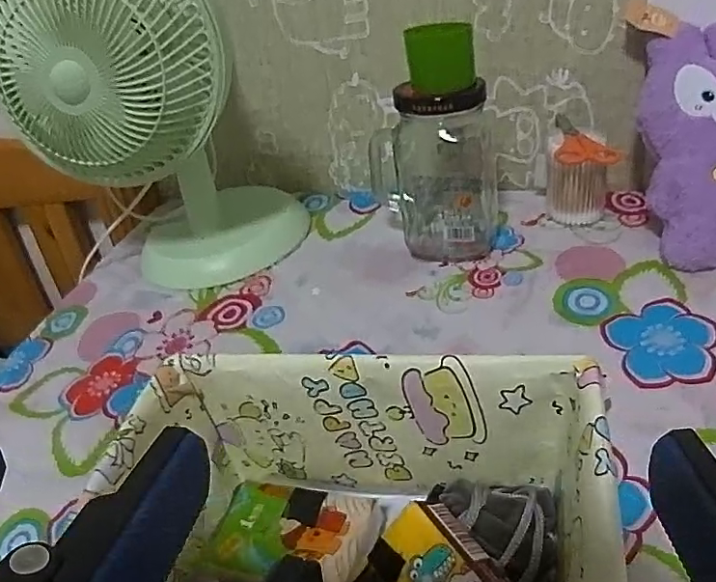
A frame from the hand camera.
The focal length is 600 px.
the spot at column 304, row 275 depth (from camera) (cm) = 50.3
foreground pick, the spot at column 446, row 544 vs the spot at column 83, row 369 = spot at column 446, row 544
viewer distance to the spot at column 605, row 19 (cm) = 46.1
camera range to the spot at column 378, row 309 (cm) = 44.6
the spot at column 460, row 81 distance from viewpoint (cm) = 40.9
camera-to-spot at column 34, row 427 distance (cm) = 39.1
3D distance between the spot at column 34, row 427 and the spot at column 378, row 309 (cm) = 28.0
